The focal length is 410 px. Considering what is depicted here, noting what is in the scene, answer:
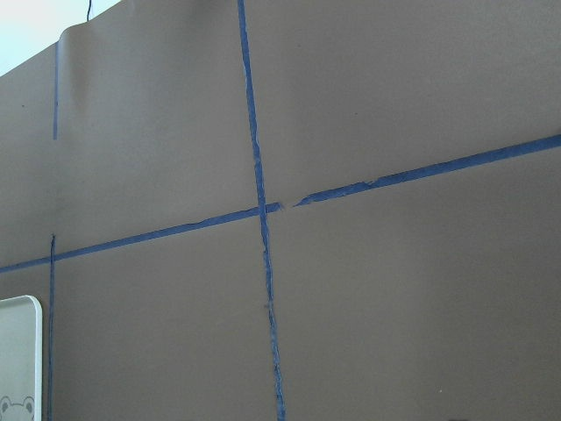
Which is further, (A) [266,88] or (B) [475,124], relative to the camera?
(A) [266,88]

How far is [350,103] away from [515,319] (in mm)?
259

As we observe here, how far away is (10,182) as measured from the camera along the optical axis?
29.61 inches

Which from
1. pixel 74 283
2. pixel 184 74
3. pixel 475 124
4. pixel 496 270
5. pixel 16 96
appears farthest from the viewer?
pixel 16 96

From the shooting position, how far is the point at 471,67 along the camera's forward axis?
383mm

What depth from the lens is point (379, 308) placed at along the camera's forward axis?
1.282 ft

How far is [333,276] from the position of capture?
1.372 ft

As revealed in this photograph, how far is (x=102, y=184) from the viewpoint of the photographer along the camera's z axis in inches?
24.41

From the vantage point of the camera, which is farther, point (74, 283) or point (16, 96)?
point (16, 96)

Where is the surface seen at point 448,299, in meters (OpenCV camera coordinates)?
(0.149, 0.081, 0.363)

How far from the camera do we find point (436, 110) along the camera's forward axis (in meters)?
0.39

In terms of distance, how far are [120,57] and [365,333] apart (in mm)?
555

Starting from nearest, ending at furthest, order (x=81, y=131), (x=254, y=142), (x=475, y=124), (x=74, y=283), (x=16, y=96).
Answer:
1. (x=475, y=124)
2. (x=254, y=142)
3. (x=74, y=283)
4. (x=81, y=131)
5. (x=16, y=96)

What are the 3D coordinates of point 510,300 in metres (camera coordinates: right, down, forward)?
(0.192, 0.077, 0.340)

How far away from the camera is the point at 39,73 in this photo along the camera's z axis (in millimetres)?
759

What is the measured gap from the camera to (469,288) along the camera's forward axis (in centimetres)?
35.6

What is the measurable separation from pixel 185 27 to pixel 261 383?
486 mm

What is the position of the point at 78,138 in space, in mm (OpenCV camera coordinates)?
(-335, -117, 667)

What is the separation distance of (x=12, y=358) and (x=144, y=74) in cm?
50.8

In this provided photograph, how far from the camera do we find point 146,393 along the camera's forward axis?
51.6cm

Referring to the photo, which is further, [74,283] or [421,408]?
[74,283]

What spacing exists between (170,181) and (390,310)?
332mm

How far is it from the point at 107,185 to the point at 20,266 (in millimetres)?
242
